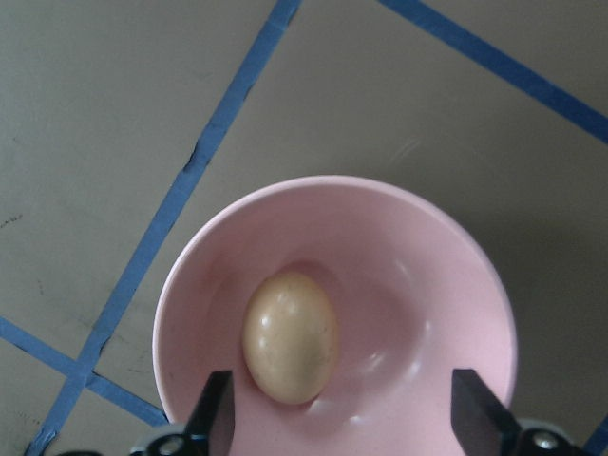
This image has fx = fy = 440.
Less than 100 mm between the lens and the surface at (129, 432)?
no
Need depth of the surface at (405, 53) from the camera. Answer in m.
~0.200 m
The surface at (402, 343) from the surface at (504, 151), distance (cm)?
~10.1 cm
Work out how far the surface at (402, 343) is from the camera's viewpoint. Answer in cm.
~20.7 cm
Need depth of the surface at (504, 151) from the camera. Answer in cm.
~20.2 cm
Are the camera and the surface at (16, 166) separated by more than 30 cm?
no
